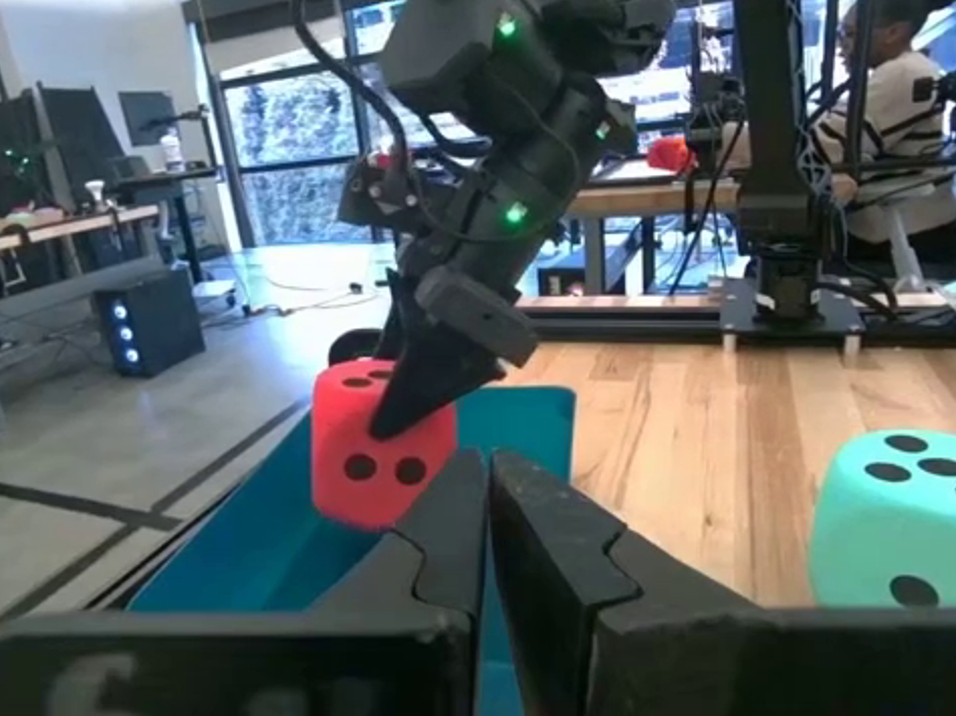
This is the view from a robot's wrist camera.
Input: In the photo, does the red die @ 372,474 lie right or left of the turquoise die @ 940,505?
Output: Left.
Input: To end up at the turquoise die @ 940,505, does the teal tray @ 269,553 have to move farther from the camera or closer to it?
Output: Closer.
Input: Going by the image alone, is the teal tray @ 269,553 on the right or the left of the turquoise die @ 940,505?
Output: Left.
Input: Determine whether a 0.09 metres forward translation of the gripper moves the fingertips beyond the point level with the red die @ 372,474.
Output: Nope.
